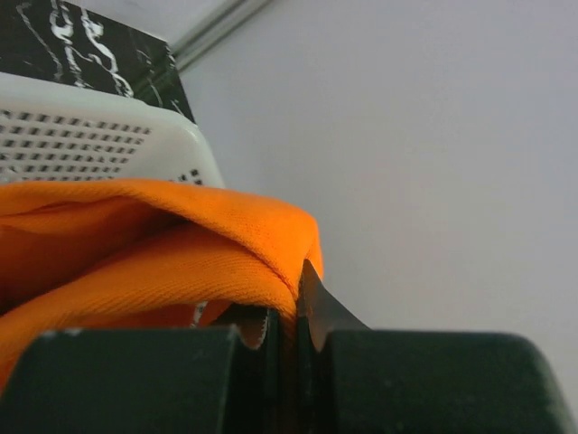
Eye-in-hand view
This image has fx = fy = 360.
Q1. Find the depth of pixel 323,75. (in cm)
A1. 44.3

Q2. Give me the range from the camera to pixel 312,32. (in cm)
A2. 44.2

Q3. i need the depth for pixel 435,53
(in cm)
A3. 38.4

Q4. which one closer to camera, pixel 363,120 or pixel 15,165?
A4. pixel 15,165

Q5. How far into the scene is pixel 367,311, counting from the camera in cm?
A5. 45.6

